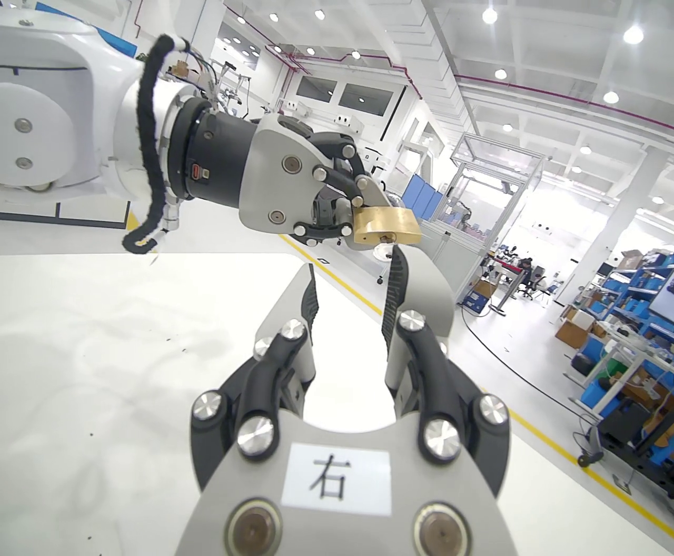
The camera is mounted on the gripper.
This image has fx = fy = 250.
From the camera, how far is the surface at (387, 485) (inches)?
2.2
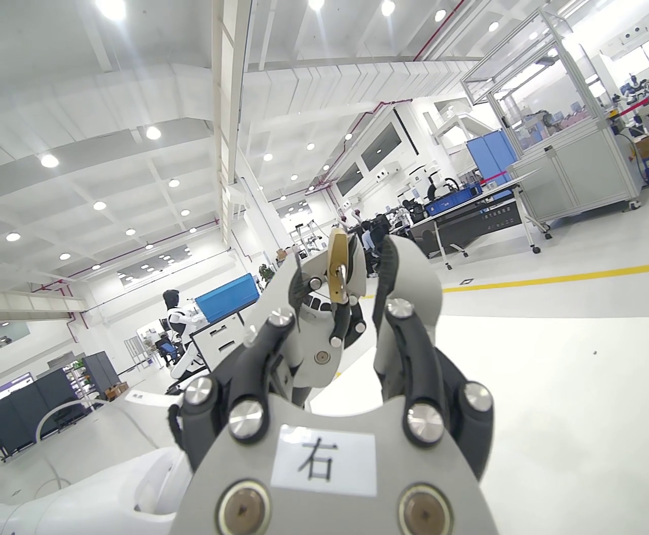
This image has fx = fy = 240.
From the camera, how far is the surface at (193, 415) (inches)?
2.8
